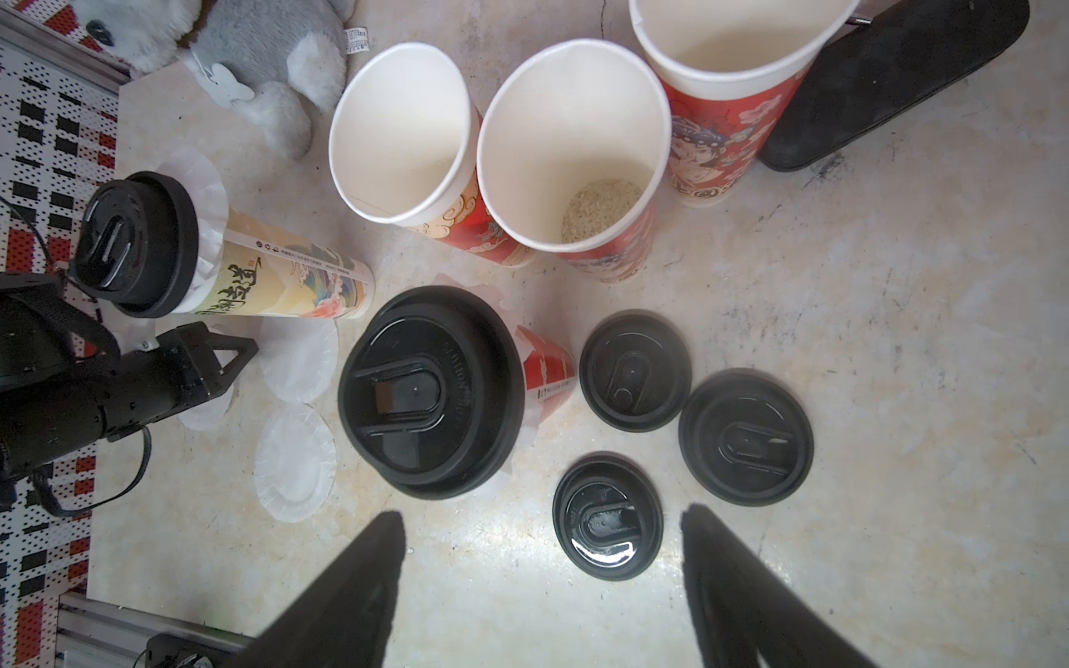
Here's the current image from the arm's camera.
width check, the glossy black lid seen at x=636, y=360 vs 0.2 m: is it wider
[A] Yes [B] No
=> [B] No
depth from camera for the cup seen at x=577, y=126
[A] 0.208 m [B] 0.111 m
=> [A] 0.208 m
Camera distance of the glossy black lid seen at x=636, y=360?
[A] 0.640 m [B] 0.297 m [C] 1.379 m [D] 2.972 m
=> [B] 0.297 m
